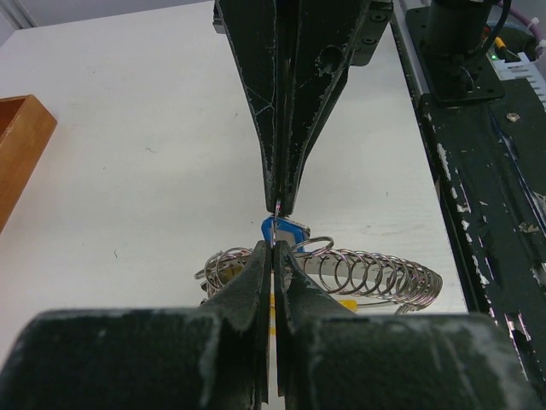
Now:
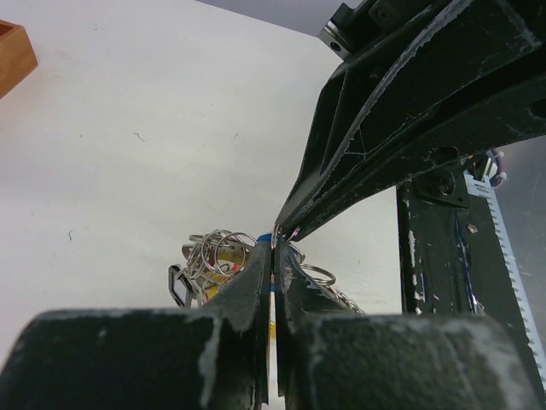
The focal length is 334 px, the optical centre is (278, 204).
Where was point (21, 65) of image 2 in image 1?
[44, 127]
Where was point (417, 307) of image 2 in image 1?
[463, 220]
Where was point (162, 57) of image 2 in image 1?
[153, 72]
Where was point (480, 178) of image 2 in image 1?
[515, 59]
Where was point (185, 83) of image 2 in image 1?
[179, 86]
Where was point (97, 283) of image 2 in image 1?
[146, 286]
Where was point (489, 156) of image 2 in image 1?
[520, 29]
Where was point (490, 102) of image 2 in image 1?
moved
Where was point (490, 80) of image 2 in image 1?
moved
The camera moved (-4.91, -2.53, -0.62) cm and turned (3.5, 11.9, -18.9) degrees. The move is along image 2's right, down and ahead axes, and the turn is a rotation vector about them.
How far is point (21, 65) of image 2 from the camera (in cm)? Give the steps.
Same point in image 1: (44, 127)
Lens distortion: small
Corrected for the turn = (44, 127) rotated by (-3.5, -11.9, 18.9) degrees = (-27, 41)
Disparity in x = -27 - 21 = -48 px
Pixels from centre = -27 - 278 = -305 px
Depth = (focal length * move right - pixels from centre * move ahead) / disparity = (334 * (-4.91) - (-305) * (-0.62)) / (-48) = (-1639.94 - 189.1) / (-48) = -1829.04 / (-48) = 38.1 cm
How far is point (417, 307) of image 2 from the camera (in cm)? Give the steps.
Same point in image 1: (463, 220)
Lens distortion: small
Corrected for the turn = (463, 220) rotated by (-3.5, -11.9, 18.9) degrees = (366, 282)
Disparity in x = 366 - 417 = -51 px
Pixels from centre = 366 - 278 = 88 px
Depth = (focal length * move right - pixels from centre * move ahead) / disparity = (334 * (-4.91) - 88 * (-0.62)) / (-51) = (-1639.94 - (-54.56)) / (-51) = -1585.38 / (-51) = 31.1 cm
